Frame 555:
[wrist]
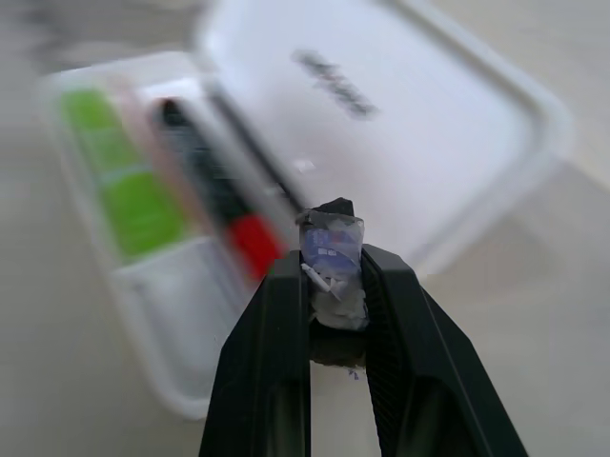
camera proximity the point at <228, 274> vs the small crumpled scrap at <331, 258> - the small crumpled scrap at <331, 258>
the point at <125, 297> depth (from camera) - 16.5 centimetres
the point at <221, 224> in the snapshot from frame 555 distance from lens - 18.3 centimetres
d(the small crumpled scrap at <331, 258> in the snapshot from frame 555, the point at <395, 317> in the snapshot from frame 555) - 2.5 centimetres
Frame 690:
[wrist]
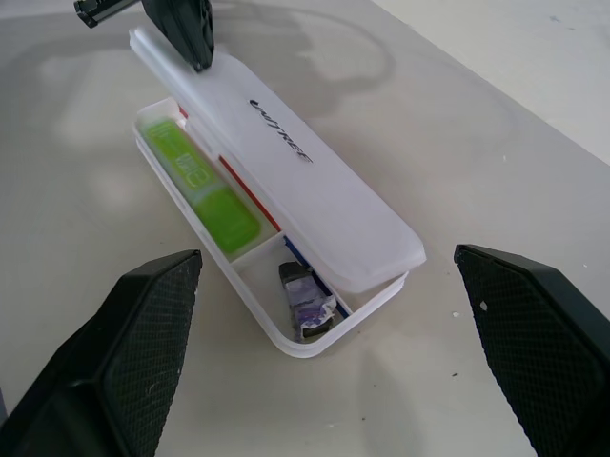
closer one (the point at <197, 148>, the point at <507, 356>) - the point at <507, 356>
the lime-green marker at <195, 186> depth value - 23.6 centimetres
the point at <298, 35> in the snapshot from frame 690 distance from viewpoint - 35.7 centimetres
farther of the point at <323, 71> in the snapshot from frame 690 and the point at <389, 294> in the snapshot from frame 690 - the point at <323, 71> in the snapshot from frame 690
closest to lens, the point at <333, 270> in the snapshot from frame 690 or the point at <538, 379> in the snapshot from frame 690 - the point at <538, 379> in the snapshot from frame 690
